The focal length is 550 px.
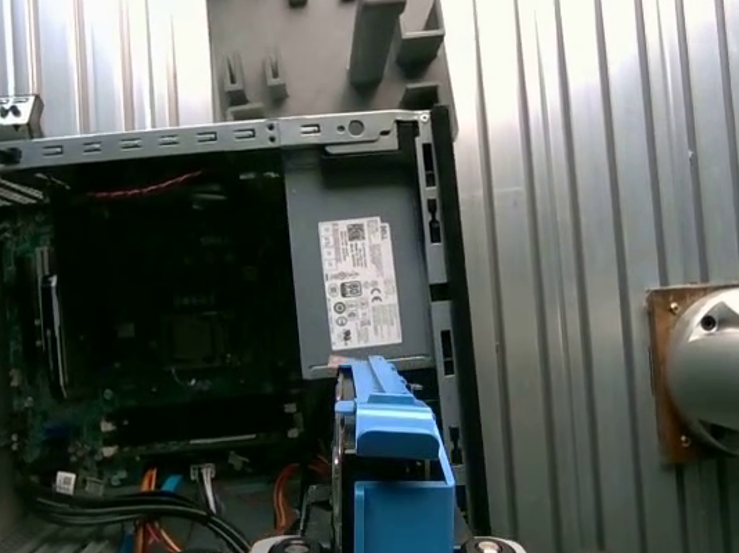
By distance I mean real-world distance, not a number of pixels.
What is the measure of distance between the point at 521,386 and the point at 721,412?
15.7 centimetres

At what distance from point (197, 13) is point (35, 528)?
1.509ft

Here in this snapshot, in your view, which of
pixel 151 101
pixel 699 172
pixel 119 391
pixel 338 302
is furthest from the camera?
pixel 699 172

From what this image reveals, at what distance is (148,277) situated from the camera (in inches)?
17.94

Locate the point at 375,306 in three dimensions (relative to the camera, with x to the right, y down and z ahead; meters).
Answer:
(0.004, 0.018, 0.330)

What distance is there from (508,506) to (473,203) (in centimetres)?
27.5

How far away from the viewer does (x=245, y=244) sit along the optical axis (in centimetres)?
46.3

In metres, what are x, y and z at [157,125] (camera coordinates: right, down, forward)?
(-0.189, -0.135, 0.484)

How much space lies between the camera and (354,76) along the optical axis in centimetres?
48.5

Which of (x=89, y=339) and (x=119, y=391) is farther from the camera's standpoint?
(x=119, y=391)

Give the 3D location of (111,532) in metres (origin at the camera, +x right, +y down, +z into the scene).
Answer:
(-0.192, 0.191, 0.392)

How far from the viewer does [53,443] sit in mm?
436

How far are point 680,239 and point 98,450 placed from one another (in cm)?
54.8

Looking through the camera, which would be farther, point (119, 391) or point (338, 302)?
point (119, 391)

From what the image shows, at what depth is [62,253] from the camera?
39.2cm

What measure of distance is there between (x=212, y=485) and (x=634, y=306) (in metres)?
0.401

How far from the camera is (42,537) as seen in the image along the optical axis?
15.61 inches

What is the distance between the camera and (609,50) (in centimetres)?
52.3

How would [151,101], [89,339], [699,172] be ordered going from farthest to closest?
[699,172], [151,101], [89,339]

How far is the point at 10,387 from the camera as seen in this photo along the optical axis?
0.441 m

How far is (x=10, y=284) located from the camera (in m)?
0.446

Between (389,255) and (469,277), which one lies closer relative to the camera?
(389,255)

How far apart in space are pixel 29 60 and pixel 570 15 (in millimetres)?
496
